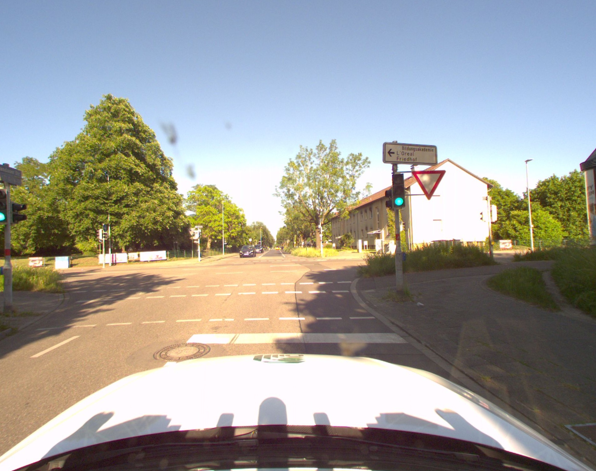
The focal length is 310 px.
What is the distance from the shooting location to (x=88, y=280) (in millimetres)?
15170

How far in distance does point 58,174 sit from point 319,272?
973 inches

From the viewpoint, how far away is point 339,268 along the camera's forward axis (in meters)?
17.4

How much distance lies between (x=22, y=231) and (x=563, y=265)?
33.6m

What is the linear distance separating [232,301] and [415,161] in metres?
5.89

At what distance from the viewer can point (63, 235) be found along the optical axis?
2934 cm

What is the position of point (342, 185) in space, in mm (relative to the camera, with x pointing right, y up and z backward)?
(4465, 5172, -32844)

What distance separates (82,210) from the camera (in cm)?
2517

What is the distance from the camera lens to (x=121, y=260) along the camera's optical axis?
2747 centimetres

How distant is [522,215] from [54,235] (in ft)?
152

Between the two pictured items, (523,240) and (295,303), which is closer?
(295,303)

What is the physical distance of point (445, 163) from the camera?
36.5m

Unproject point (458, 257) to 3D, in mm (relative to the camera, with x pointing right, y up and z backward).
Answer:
(6247, -839, -12668)

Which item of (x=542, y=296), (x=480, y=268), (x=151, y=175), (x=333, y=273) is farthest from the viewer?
(x=151, y=175)

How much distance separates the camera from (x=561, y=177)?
33.8m

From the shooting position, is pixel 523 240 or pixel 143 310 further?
pixel 523 240

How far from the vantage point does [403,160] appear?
7.99 metres

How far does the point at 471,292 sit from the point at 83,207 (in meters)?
28.9

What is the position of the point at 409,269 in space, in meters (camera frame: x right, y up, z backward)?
(4.29, -1.33, -12.39)

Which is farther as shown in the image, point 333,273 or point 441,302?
point 333,273

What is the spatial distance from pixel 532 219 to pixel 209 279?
106ft

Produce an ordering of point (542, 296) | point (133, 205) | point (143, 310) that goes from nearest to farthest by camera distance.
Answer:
point (542, 296) < point (143, 310) < point (133, 205)

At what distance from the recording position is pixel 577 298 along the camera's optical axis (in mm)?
6202
